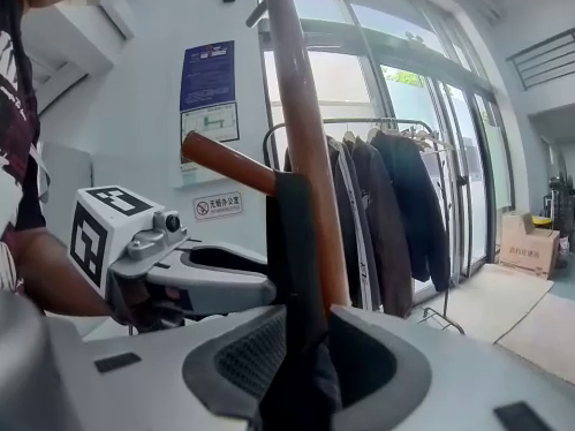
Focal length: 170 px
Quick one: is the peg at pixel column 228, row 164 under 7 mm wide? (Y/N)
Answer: N
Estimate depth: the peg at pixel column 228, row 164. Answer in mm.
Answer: The depth is 98 mm.
